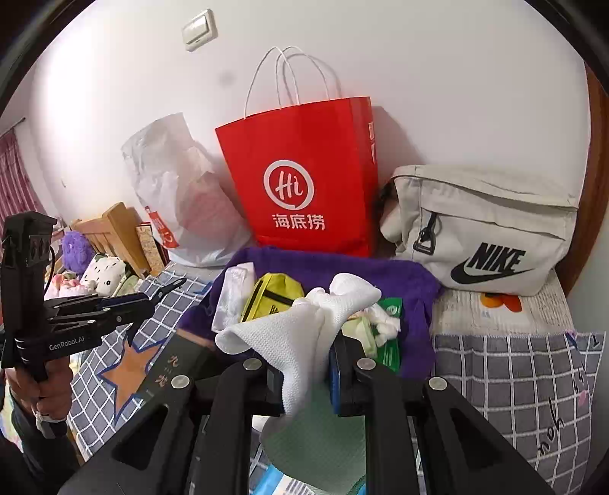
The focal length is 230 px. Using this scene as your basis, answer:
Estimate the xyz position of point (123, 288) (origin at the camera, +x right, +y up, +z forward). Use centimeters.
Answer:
(-94.5, -14.6, 91.4)

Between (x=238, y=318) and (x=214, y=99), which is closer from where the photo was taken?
(x=238, y=318)

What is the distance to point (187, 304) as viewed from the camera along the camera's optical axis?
0.41 m

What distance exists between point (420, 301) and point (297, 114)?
297 millimetres

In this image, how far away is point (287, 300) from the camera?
330 millimetres

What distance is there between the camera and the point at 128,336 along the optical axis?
17.6 centimetres

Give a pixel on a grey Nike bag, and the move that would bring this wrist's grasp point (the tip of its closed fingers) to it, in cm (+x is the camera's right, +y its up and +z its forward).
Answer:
(487, 232), offset (23.9, 7.2, 11.8)

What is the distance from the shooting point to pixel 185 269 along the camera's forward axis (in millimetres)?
493

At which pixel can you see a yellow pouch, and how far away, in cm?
(272, 301), 32.5 cm

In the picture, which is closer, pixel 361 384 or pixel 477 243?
pixel 361 384

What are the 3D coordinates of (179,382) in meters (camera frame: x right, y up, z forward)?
(-0.044, -0.041, 0.062)

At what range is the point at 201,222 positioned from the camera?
0.40m

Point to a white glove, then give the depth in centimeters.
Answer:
[305, 324], 9.7 centimeters

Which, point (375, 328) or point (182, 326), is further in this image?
point (182, 326)

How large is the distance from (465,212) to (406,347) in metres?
0.19

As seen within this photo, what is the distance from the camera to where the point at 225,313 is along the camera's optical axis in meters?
0.34

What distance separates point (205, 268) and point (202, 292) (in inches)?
2.91

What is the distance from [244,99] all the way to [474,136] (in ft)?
1.41

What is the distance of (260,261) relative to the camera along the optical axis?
432 millimetres

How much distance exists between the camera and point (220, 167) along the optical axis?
497 millimetres
